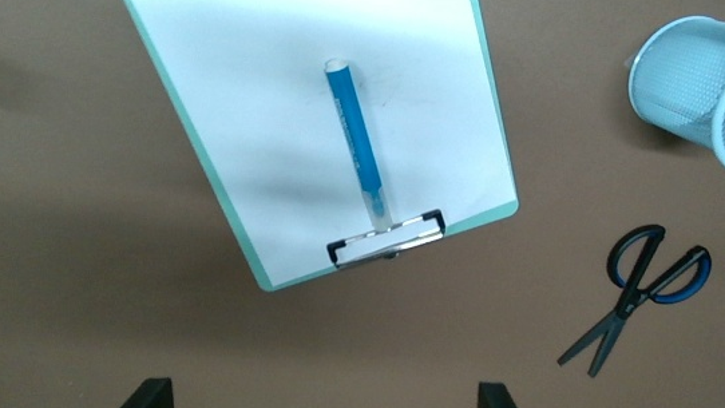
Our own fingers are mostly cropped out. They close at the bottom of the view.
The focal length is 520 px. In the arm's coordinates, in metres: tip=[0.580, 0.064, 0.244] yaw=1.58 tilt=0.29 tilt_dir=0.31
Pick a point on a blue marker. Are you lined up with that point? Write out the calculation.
Blue marker: at (339, 74)
Where the gripper would land: (316, 161)
Gap right in the picture ≈ 0.018 m
Gap up in the picture ≈ 0.066 m
Picture right, in the arm's axes = (cos(yaw), sin(yaw)) = (cos(1.58), sin(1.58)) = (-0.009, 1.000)
Picture up, in the arm's axes = (-sin(yaw), cos(yaw)) = (-1.000, -0.009)
Move = gap right × picture right + gap up × picture up = 0.018 × (-0.009, 1.000) + 0.066 × (-1.000, -0.009) = (-0.066, 0.017) m
New position = tip + move = (0.580, 0.064) + (-0.066, 0.017) = (0.514, 0.081) m
Length of the move = √((-0.066)² + 0.017²) = 0.068 m
Lined up (within 0.02 m)? 0.068 ≥ 0.02, so no
